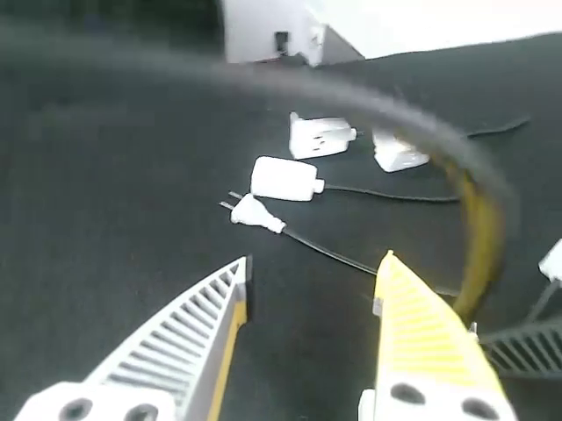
How far does the surface at (151, 409) lie from the point of view of this shot?
=> ~7.1cm
Is the surface at (450, 406) more than 3cm from where the picture was taken?
=> yes
what is distance of the surface at (286, 213) to the camera
=> ~32.9cm
What is the true 3D distance from the surface at (521, 401) to the surface at (339, 132)?
=> ~24.2cm
What is the Euclidean distance between the surface at (234, 190) and the surface at (151, 409)?
=> ~28.4cm
The surface at (339, 132) — depth?
=> ~36.3cm
